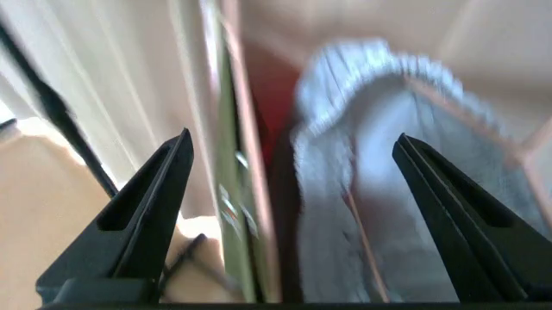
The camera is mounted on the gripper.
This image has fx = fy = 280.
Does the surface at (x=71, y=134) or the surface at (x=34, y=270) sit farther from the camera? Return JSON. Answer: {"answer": "surface at (x=34, y=270)"}
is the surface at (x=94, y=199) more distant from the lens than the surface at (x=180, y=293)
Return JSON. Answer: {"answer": true}
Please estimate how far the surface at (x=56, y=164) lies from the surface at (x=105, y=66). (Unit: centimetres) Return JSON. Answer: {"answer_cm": 106.6}
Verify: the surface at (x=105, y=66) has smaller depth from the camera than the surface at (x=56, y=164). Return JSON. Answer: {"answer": true}
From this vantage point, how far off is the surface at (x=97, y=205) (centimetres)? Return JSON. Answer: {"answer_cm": 119.0}
